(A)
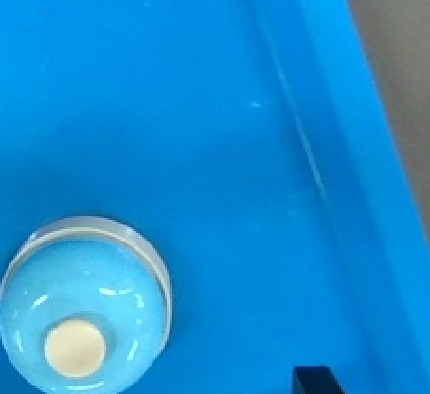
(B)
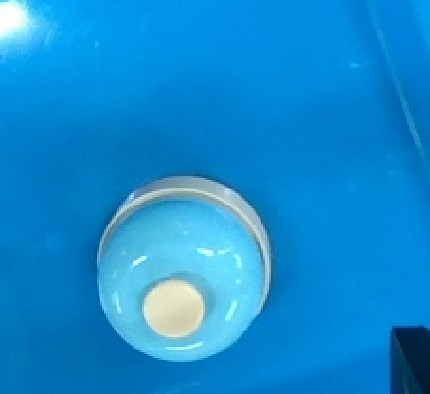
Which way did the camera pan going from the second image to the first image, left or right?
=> right
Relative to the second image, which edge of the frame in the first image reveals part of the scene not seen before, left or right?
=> right
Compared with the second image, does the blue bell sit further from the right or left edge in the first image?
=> right
